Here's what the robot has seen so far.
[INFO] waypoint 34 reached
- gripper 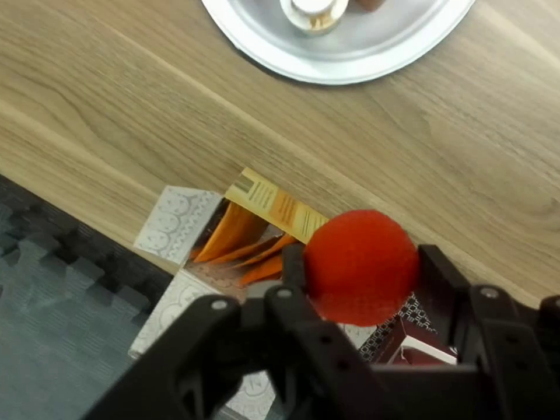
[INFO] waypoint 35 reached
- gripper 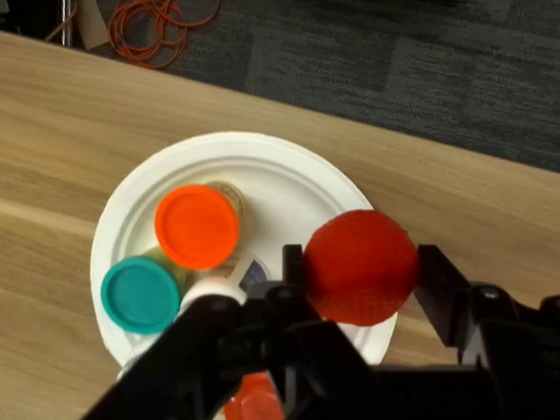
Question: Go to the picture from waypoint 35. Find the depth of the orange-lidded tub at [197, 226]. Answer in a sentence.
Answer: It's roughly 25.3 cm from the lens.

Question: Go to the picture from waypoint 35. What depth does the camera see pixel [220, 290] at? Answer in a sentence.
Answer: It's about 24.9 cm away.

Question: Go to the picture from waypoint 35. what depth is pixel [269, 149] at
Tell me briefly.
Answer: 27.3 cm, roughly.

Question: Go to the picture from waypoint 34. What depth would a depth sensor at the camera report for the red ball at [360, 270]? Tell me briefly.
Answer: About 14.8 cm.

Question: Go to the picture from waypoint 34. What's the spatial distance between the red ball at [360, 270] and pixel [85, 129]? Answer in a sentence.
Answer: I get 31.3 cm.

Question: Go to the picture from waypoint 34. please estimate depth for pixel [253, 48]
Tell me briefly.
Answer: Roughly 31.9 cm.

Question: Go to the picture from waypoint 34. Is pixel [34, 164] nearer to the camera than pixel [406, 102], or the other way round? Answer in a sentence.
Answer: The nearer one is pixel [406, 102].

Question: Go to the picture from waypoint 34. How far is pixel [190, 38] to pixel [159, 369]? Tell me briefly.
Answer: roughly 30.2 cm

